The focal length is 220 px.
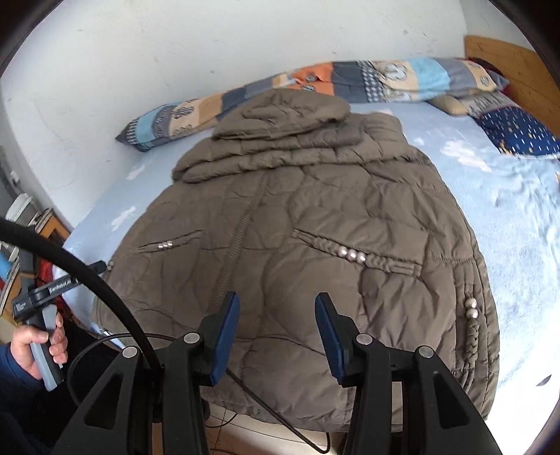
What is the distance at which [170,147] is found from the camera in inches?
32.55

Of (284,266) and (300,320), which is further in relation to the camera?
(284,266)

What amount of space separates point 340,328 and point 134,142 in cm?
123.0

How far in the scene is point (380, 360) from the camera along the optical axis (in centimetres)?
6.1

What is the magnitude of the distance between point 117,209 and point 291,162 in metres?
0.603

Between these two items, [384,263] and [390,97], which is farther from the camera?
[390,97]

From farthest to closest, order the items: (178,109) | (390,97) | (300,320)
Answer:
(178,109) > (390,97) > (300,320)

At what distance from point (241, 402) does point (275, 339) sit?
0.251 feet

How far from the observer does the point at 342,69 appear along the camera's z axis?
1.876 ft

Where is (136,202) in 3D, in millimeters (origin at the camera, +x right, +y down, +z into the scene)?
(-415, -113, 534)

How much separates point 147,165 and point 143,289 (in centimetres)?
75.9

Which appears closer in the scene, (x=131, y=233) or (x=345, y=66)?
(x=131, y=233)

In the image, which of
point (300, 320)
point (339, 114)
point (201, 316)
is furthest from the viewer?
point (339, 114)

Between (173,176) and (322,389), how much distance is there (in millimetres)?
468

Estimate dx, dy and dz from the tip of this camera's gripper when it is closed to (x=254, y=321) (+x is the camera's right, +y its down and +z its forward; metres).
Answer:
(-0.021, 0.036, 0.056)

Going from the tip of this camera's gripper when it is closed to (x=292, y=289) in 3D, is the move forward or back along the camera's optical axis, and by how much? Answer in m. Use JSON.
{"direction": "forward", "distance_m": 0.062}

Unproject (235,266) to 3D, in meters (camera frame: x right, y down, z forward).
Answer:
(-0.045, 0.028, 0.231)

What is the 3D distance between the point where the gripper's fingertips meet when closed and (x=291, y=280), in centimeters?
6.9

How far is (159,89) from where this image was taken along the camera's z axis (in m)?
1.034

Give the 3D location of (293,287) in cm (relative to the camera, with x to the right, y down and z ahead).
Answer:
(1.5, 4.2, 19.2)

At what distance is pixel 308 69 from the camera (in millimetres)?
620

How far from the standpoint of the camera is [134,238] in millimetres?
328

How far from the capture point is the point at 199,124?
0.802m

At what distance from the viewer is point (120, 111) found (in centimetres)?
80.0

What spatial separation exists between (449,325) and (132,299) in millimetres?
357

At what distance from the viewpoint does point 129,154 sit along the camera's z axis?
35.99 inches

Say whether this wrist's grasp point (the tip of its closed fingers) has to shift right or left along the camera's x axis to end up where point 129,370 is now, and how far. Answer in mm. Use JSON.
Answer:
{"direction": "left", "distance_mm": 52}
